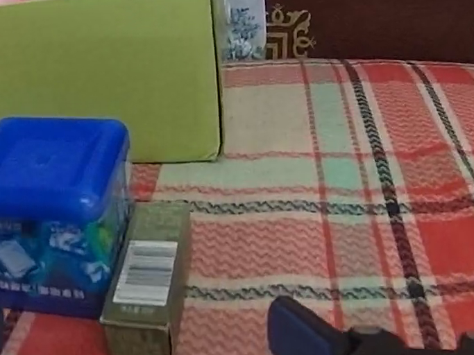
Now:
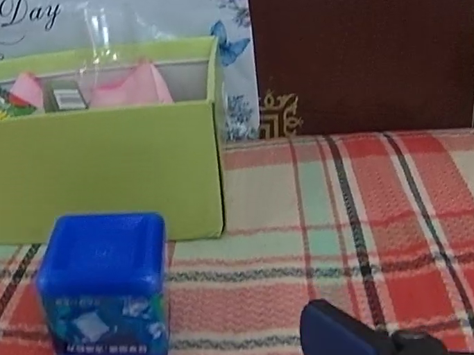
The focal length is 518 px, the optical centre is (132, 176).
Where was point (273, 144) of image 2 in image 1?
[282, 64]
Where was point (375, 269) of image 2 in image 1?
[405, 208]
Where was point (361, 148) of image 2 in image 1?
[383, 73]
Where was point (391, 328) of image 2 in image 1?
[423, 284]
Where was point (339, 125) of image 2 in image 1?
[355, 51]
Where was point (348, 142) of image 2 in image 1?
[367, 66]
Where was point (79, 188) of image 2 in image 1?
[46, 94]
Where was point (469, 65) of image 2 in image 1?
out of view
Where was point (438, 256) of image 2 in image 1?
out of view
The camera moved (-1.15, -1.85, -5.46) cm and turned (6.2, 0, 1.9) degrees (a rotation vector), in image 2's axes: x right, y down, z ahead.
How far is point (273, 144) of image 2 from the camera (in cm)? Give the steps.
Same point in image 1: (282, 64)
Lens distortion: too large to triangulate
Estimated depth ≈ 41.4 cm
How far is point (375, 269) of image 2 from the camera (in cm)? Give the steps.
Same point in image 1: (405, 208)
Lens distortion: too large to triangulate
Estimated depth ≈ 26.5 cm
